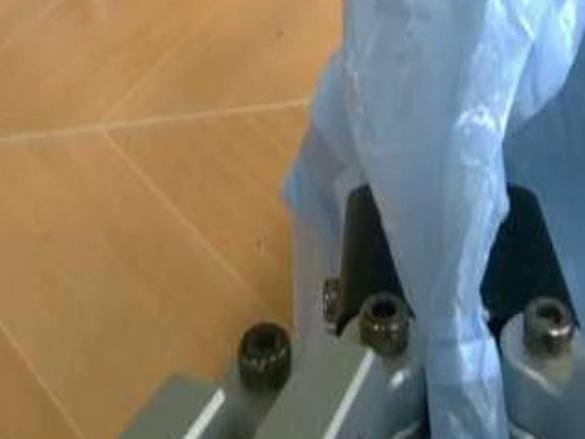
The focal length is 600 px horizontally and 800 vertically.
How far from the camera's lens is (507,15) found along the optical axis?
0.276ft

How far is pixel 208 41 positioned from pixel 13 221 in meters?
0.210

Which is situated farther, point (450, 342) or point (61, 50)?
point (61, 50)

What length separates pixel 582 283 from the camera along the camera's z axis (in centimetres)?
22.8

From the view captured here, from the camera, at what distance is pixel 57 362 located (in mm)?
482

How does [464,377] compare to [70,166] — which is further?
[70,166]

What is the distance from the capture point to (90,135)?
569 millimetres

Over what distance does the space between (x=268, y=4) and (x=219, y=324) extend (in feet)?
0.871

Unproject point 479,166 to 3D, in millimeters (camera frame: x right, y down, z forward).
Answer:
(27, -6, 83)

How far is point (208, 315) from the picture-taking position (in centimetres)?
48.0

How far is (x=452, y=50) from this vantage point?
0.086m

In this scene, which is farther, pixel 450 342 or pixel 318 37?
pixel 318 37

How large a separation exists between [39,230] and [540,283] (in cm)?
50.5

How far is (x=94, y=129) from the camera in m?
0.571

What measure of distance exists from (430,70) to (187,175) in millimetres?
463

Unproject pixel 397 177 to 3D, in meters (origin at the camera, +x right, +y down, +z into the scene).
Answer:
(0.017, -0.005, 0.091)

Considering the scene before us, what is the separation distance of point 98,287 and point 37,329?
0.049m

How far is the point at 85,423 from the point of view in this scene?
46.0 centimetres

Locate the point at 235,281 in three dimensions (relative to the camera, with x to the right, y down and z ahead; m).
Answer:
(-0.043, 0.037, 0.489)

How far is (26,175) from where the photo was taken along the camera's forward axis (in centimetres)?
56.0

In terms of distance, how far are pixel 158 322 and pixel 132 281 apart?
1.46 inches
